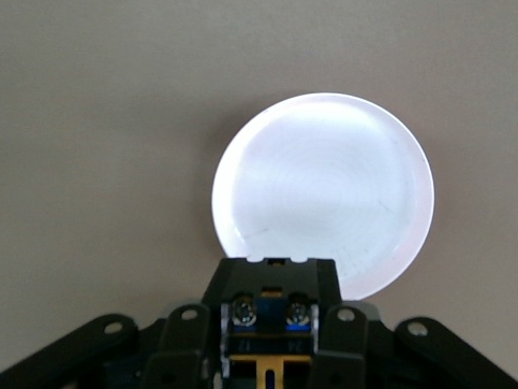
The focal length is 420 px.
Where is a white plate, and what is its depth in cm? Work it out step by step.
Location: (324, 175)
Edges: (225, 152), (429, 226)
Size in the image = sqrt((429 - 225)**2 + (226 - 152)**2) = 217 px
Real size ~ 18.5 cm
Depth = focal length * real size / size in the image = 420 * 18.5 / 217 = 35.8 cm
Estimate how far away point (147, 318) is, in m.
0.376
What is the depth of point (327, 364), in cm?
9.0
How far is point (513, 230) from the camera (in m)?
0.378
